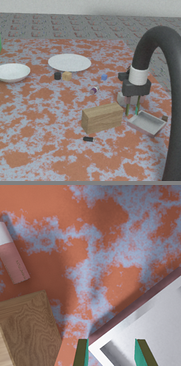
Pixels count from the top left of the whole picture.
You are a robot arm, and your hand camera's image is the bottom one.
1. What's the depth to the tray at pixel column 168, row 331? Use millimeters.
160
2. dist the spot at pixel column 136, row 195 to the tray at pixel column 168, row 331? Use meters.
0.125
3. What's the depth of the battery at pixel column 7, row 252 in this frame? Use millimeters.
142
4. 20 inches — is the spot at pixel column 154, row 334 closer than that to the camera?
yes
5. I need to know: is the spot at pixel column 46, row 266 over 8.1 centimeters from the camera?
yes
